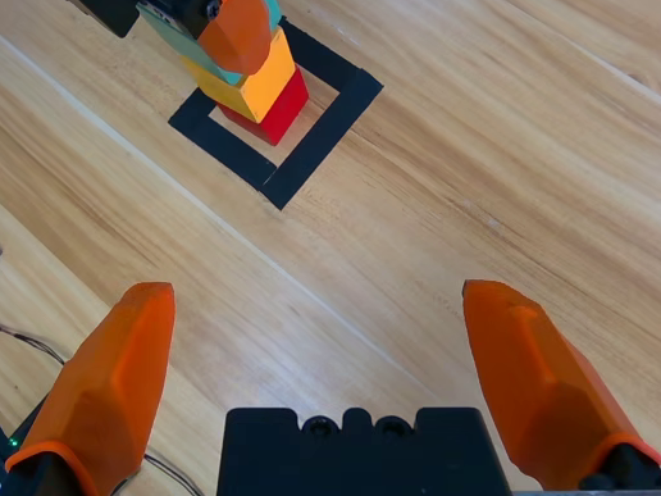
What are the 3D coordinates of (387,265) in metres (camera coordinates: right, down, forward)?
(0.034, 0.011, 0.305)

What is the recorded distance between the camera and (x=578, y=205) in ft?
0.983

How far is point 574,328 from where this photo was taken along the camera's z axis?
0.946 ft

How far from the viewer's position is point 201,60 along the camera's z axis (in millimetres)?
221

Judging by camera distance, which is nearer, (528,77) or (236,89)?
(236,89)

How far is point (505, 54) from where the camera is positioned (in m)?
0.319

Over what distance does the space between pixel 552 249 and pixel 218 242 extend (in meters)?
0.201

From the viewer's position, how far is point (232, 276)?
31.4cm

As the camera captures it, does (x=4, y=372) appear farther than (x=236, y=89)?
Yes

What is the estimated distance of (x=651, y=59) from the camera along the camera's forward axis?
12.18 inches

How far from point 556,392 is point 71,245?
319 mm

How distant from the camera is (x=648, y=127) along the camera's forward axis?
303 mm

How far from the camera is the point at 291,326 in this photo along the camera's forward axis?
30.5cm

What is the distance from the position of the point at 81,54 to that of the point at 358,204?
8.98 inches

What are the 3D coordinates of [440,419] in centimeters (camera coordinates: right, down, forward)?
(1.8, 2.8, 8.1)

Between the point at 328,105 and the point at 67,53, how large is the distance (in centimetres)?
19.6

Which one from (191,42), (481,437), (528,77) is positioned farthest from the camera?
(528,77)

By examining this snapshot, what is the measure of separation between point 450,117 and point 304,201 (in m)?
0.103

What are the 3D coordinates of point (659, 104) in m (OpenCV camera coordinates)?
(0.190, -0.083, 0.304)

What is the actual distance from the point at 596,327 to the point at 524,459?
0.206 meters

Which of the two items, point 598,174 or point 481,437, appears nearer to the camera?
point 481,437

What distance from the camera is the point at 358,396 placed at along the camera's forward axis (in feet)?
0.964

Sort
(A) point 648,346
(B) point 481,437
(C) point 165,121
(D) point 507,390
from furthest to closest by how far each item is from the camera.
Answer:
1. (C) point 165,121
2. (A) point 648,346
3. (D) point 507,390
4. (B) point 481,437
